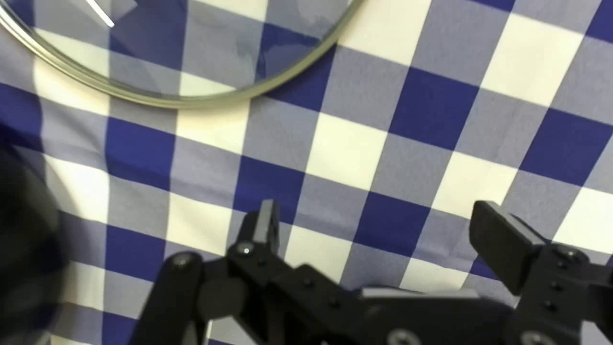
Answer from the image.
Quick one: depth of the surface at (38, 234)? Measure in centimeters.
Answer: It's roughly 22.1cm from the lens.
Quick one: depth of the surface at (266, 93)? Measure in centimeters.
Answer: It's roughly 21.9cm from the lens.
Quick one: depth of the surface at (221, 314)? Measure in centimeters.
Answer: It's roughly 11.4cm from the lens.
